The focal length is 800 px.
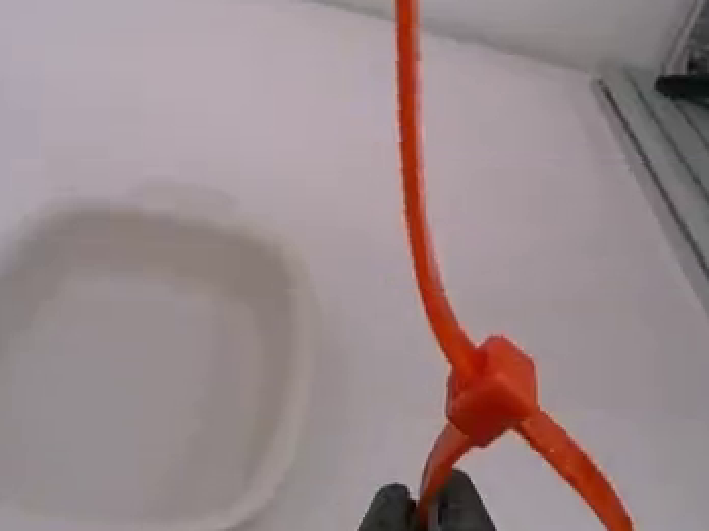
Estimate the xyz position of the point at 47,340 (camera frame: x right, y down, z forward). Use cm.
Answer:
(-14.1, 3.5, 38.3)

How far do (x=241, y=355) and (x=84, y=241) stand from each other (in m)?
0.098

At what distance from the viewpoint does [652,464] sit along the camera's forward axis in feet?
1.323

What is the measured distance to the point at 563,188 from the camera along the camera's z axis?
2.086ft

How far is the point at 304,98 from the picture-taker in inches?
26.16

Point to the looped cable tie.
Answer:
(408,143)

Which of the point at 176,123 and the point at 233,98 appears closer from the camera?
the point at 176,123

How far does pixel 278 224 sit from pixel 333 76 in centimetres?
25.8

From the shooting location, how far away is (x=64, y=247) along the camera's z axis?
0.404m

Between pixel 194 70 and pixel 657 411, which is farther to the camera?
pixel 194 70

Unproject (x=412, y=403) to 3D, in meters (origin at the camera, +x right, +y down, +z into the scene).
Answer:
(0.030, 0.069, 0.403)

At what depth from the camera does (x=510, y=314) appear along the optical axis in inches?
18.96

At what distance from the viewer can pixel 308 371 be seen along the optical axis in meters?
0.358

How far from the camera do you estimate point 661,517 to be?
37.6 centimetres

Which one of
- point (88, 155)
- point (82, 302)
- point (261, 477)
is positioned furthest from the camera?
point (88, 155)

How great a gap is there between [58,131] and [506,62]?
50.4 cm

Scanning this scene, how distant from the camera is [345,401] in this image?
39.5 centimetres

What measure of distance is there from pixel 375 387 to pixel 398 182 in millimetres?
217
